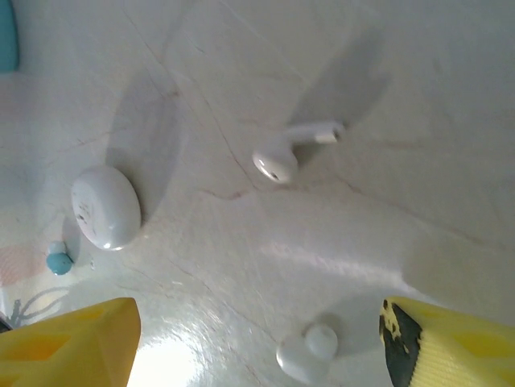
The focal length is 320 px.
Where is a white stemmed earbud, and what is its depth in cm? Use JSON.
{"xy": [274, 159], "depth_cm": 11.0}
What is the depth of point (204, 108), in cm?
13.5
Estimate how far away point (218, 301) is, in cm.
16.1
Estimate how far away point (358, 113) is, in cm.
9.9
